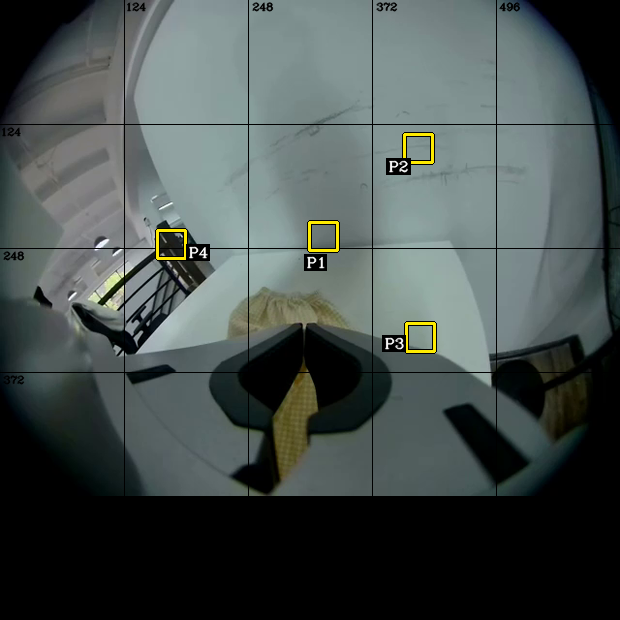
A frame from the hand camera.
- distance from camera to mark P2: 19.4cm
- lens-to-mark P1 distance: 38.9cm
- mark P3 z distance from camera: 13.9cm
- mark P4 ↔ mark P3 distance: 240.4cm
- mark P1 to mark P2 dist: 28.9cm
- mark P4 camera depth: 152.8cm
